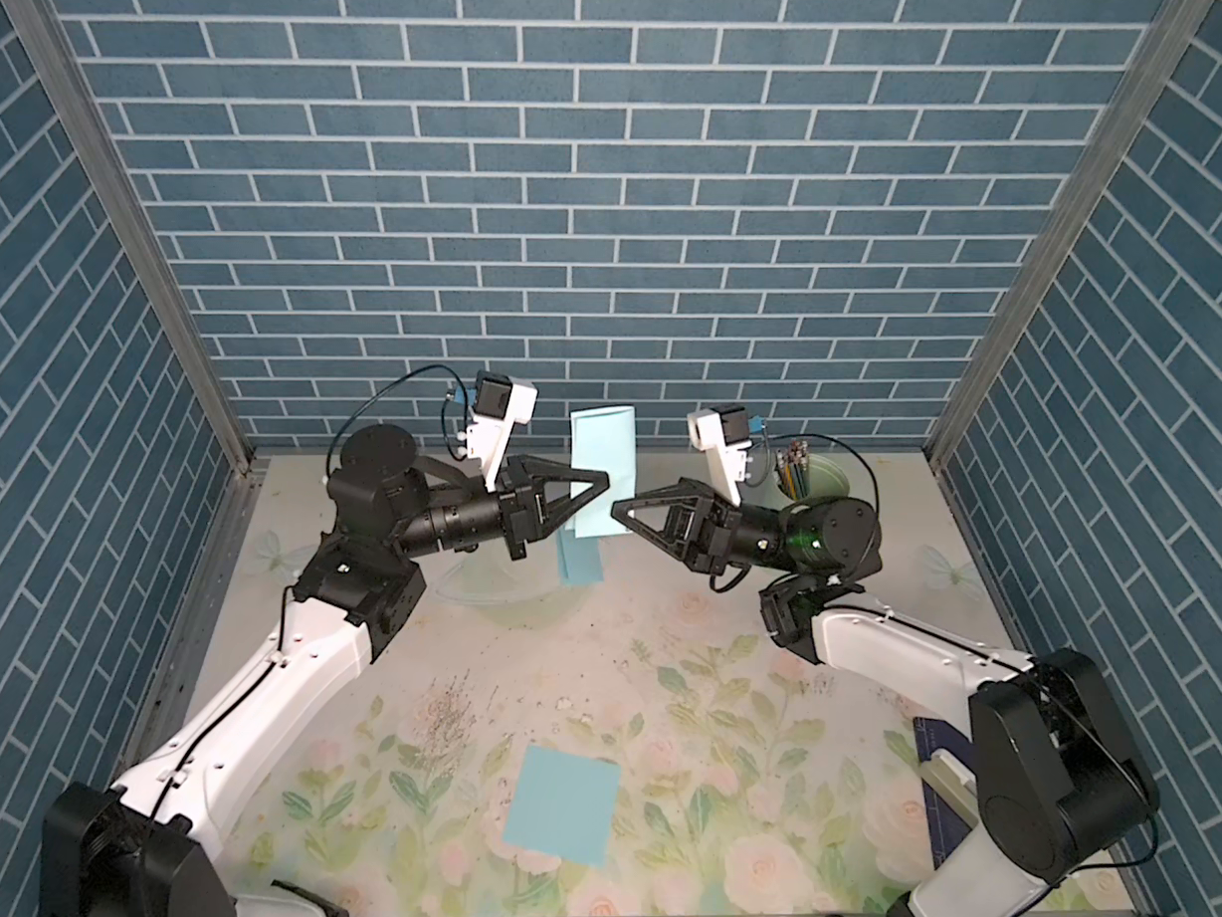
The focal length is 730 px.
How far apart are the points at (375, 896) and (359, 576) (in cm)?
44.0
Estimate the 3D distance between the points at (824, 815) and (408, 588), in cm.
59.2
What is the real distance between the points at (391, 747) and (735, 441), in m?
0.571
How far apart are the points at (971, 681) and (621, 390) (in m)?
0.752
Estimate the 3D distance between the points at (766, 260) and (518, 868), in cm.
83.0
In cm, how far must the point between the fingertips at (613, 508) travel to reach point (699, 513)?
7.7
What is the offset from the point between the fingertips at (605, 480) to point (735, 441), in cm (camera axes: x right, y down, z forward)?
11.6, -3.5, 0.6
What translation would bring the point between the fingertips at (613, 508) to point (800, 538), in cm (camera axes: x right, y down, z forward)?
16.1, 2.6, -2.8
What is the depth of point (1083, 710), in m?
0.485
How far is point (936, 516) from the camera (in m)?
1.174
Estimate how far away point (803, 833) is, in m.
0.850
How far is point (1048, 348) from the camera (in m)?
1.006
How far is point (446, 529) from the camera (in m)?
0.603
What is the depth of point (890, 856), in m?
0.838
